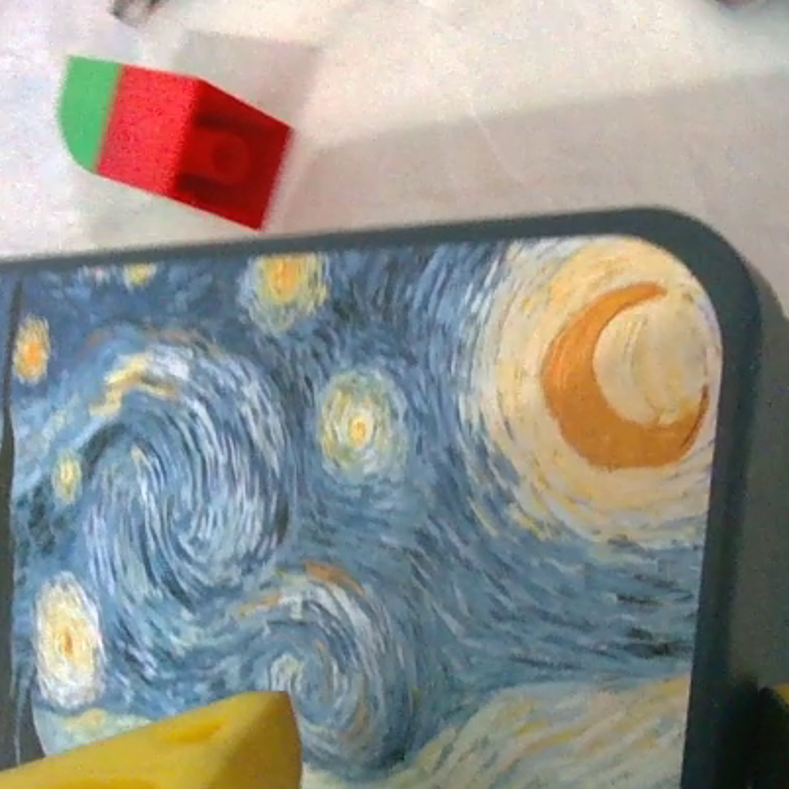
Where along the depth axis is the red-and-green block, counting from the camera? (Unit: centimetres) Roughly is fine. 20 cm
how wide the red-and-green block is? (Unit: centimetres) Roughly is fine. 3 cm
